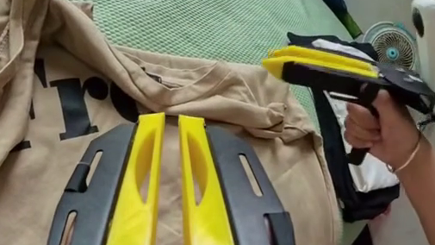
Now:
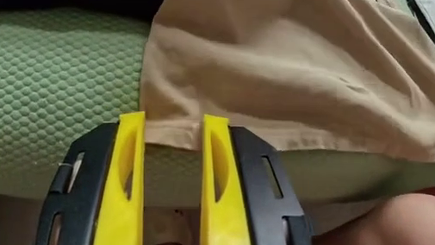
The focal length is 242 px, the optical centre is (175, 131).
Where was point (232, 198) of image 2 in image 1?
moved
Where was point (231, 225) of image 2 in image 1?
moved
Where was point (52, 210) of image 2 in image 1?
on the gripper
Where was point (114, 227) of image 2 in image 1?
moved
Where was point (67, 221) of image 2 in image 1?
on the gripper
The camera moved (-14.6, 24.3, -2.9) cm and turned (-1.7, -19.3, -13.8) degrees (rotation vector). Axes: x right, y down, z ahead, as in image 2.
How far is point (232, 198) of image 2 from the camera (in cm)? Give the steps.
Same point in image 1: it moved, so can't triangulate
Estimated depth ~ 8.2 cm
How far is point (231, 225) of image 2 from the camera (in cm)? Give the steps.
Same point in image 1: it moved, so can't triangulate
Estimated depth ~ 7.4 cm
